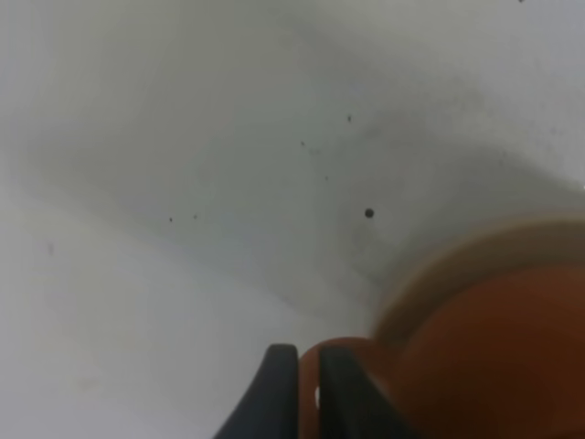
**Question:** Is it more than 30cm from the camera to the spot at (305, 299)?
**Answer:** Nope.

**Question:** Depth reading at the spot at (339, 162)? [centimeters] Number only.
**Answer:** 15.3

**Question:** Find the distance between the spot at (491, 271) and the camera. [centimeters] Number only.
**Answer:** 15.3

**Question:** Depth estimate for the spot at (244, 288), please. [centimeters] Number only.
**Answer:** 17.7

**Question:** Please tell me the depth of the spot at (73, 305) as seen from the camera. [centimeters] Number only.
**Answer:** 19.7

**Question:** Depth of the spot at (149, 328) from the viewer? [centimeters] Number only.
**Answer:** 19.3

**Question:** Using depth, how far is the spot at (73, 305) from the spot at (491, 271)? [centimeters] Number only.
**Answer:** 13.9

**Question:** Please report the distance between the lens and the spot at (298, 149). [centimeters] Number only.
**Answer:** 15.4

